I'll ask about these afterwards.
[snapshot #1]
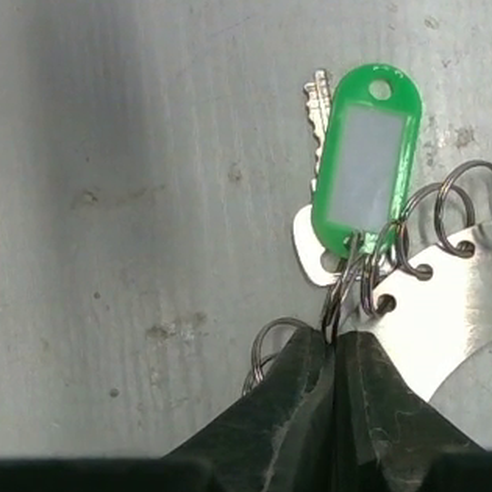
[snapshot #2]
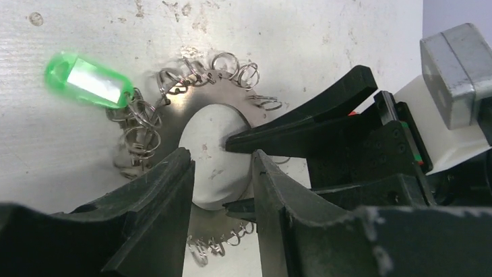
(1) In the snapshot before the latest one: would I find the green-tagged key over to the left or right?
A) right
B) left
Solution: A
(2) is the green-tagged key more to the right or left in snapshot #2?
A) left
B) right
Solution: A
